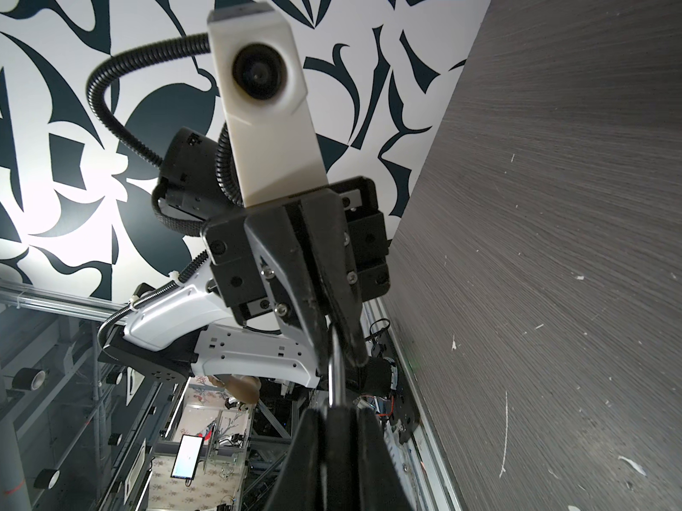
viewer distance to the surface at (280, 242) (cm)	12.2
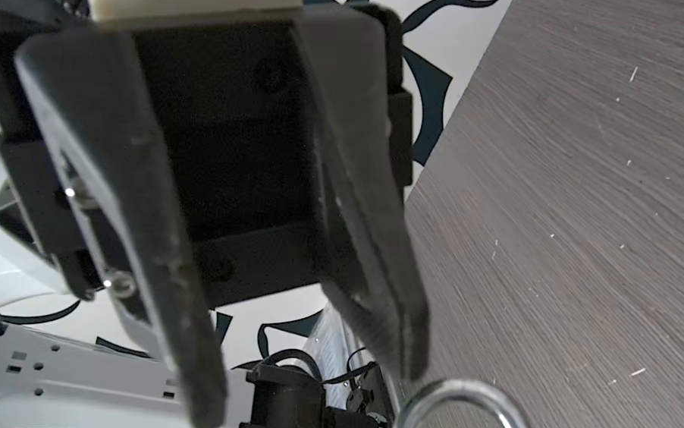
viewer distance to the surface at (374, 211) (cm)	9.0
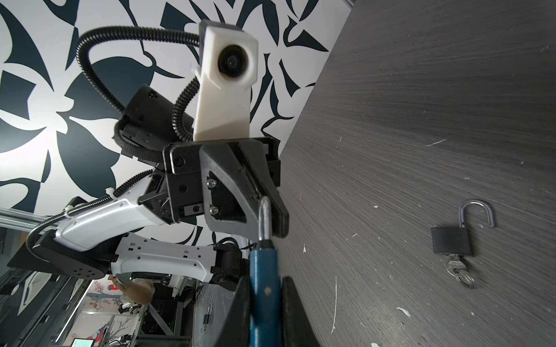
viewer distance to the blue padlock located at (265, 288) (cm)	7.7
